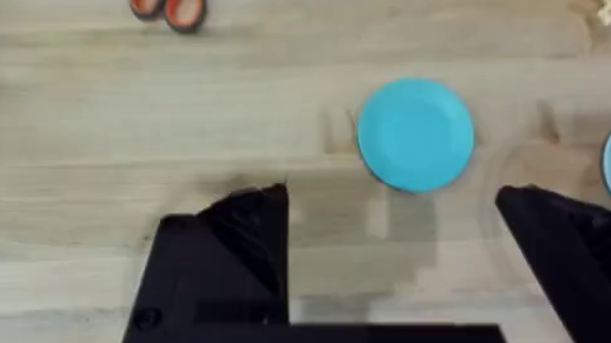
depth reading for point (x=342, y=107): 0.47 m.
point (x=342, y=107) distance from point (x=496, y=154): 0.16 m.
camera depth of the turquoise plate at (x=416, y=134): 0.46 m.
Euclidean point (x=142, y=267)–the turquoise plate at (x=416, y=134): 0.30 m.
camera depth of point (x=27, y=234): 0.44 m.
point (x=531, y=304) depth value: 0.46 m.
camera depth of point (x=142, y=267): 0.44 m.
